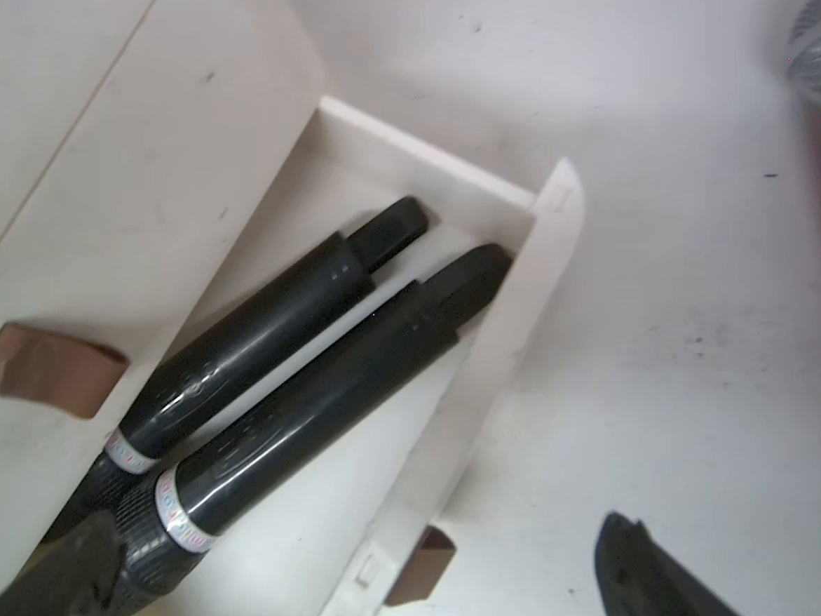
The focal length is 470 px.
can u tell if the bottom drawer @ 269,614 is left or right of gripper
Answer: Left
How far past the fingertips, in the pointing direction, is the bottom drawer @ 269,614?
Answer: Approximately 68 millimeters
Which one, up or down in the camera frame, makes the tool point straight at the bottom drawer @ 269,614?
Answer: Down
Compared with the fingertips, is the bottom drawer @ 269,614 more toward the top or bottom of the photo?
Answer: Bottom
